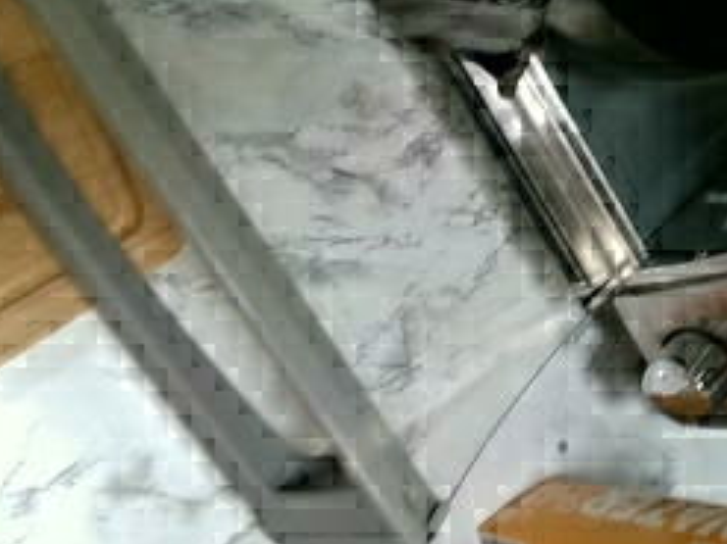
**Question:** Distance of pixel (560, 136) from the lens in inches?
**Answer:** About 15.0 inches.

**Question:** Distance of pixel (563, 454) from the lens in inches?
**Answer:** About 16.5 inches.

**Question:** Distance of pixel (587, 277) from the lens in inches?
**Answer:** About 15.5 inches.

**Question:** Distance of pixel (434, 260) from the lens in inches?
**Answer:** About 15.7 inches.

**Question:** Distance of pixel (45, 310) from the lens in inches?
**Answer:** About 12.3 inches.

